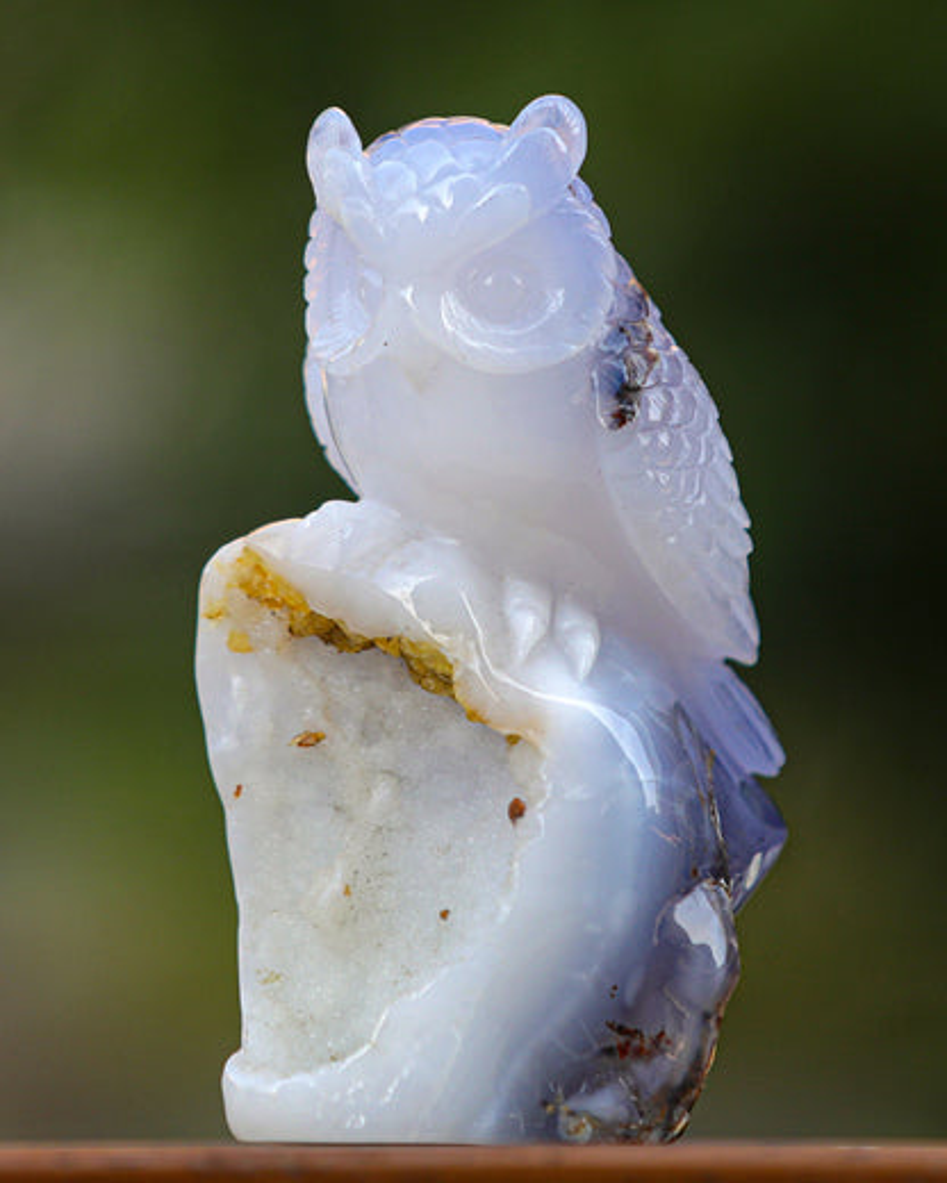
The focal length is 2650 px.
width of the carved owl sculpture located at (490, 679)	5cm
the carved owl sculpture located at (490, 679) long side	9cm
the carved owl sculpture located at (490, 679) camera range	23cm
